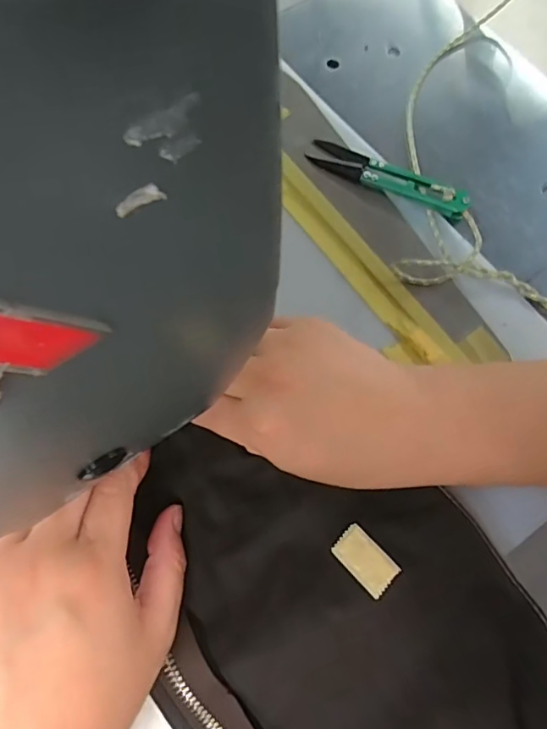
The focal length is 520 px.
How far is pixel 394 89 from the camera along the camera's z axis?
0.37m

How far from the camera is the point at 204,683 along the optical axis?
22.6cm

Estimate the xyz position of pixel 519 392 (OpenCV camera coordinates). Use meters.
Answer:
(0.115, 0.013, 0.243)

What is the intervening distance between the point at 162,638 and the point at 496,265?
0.27 meters

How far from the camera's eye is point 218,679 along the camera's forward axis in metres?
0.23

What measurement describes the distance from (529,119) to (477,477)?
0.846 ft

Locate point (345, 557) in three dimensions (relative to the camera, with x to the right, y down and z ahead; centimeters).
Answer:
(3.4, 9.3, 25.0)

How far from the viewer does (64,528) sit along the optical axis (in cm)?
20.6

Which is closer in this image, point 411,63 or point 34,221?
point 34,221

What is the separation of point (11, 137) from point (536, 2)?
1.462ft

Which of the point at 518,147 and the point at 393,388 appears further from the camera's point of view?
the point at 518,147

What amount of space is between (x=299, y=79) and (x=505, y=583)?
1.100 feet

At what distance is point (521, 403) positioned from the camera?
24.0 cm

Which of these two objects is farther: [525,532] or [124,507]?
[525,532]

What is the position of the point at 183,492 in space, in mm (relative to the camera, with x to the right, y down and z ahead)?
(-45, 65, 263)

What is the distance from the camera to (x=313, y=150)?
342mm

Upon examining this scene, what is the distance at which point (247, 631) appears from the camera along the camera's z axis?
0.767 feet

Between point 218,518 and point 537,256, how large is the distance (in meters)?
0.25

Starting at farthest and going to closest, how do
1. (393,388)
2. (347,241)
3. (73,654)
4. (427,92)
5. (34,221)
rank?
(427,92), (347,241), (393,388), (34,221), (73,654)

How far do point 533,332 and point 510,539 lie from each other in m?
0.12

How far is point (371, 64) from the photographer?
37.6 centimetres

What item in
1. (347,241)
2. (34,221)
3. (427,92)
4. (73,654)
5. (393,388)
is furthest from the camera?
(427,92)

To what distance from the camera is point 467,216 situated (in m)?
0.32
